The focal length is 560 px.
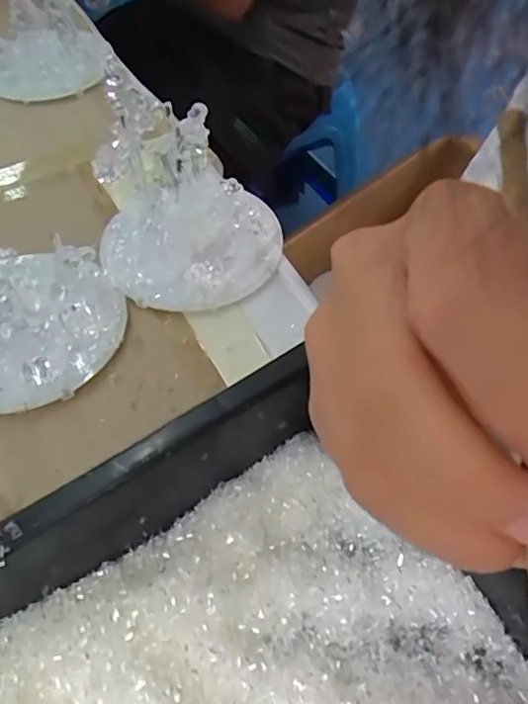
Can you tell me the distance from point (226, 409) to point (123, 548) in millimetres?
85

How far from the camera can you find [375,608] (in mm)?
256

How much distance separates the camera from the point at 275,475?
0.270 meters

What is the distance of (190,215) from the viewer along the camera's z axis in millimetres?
409

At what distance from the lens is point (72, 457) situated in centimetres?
32.5

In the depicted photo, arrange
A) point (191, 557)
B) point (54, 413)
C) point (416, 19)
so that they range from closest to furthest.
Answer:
1. point (191, 557)
2. point (54, 413)
3. point (416, 19)

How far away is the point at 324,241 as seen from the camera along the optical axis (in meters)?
0.836

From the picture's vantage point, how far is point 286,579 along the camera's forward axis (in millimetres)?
258

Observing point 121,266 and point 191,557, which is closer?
point 191,557

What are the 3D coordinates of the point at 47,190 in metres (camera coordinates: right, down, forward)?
(-0.181, -0.136, 0.466)

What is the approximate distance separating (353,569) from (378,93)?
0.971 m

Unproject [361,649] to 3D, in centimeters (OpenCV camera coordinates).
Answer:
(4.4, 13.5, 25.3)

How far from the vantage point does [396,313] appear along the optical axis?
119 millimetres

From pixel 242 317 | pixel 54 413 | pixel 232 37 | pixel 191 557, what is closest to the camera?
pixel 191 557

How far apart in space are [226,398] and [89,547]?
9.2cm

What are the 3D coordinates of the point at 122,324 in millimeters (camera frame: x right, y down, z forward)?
(-93, -18, 365)

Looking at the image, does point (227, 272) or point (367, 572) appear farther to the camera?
point (227, 272)

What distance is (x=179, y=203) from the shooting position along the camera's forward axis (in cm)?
40.9

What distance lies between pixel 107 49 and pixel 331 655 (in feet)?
2.004

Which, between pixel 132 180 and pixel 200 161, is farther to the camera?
pixel 200 161

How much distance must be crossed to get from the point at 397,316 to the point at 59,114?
0.512m

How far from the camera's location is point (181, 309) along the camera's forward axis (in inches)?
14.70

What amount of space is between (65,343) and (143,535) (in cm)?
14.5
